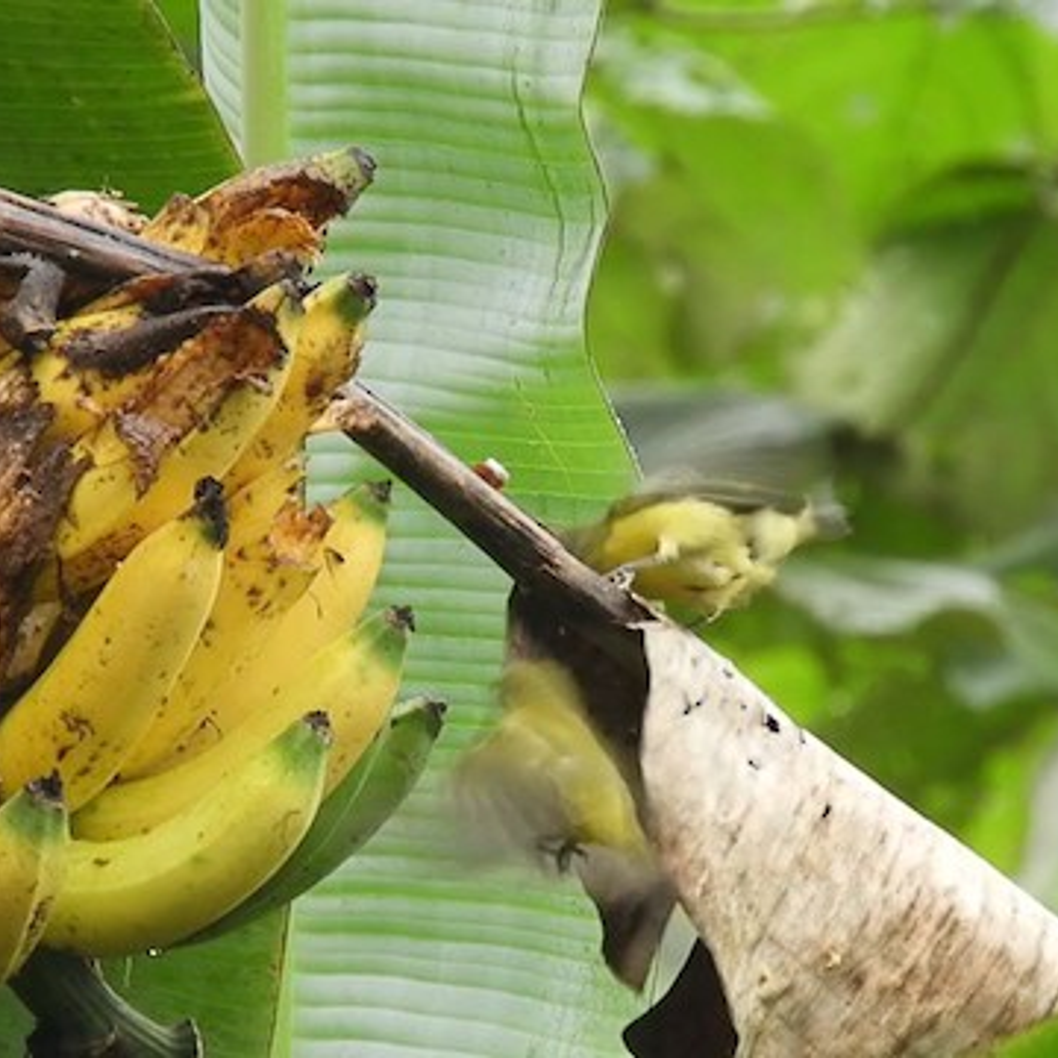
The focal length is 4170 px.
Give me the range from the camera to the bunch of bananas. [m] Format: JSON

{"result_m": 1.4}

How far is the small bird @ [565, 803] located from the bunch of bananas @ [7, 592], in m? Format: JSON

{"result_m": 0.3}

what depth is the small bird @ [565, 803] at
[m] Format: JSON

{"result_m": 1.6}

how much farther is the surface at [433, 236] compared to the surface at [27, 498]
[m] Format: JSON

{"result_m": 0.6}

What's the depth to the surface at [204, 844], in m? Format: JSON

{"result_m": 1.4}

So how far away from us is the surface at [533, 562] in this picture, in m? Format: JSON

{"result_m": 1.5}

Measure the surface at [204, 844] to the surface at [533, 562], straight line. [m] Format: JSON

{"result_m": 0.2}

